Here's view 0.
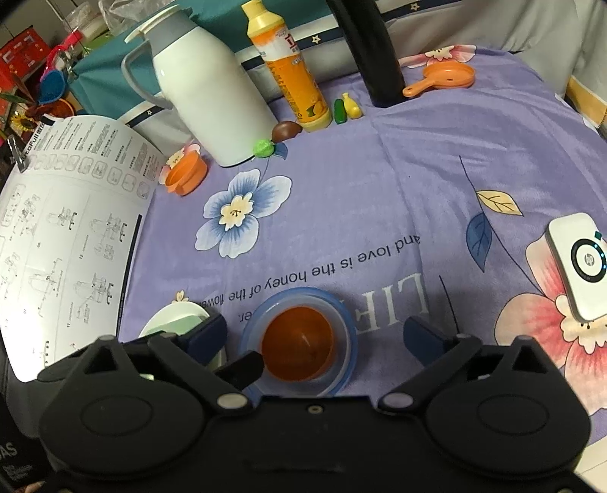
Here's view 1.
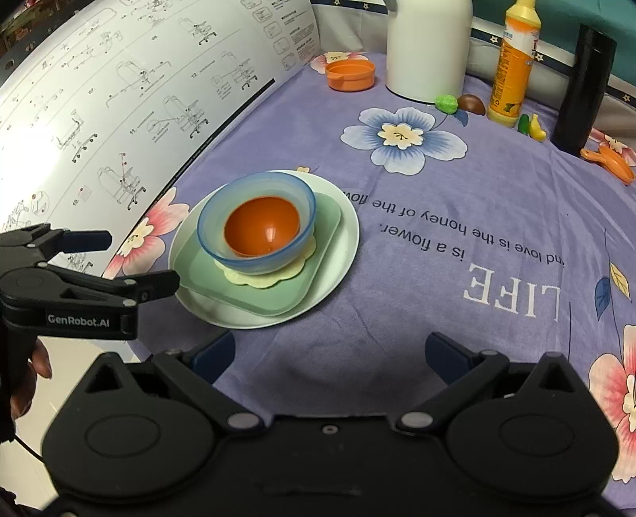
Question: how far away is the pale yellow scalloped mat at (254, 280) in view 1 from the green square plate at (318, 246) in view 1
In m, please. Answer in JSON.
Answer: {"result_m": 0.063}

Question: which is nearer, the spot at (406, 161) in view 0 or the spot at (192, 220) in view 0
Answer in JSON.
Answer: {"result": "spot at (406, 161) in view 0"}

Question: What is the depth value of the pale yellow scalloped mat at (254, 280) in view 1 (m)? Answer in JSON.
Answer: {"result_m": 0.245}

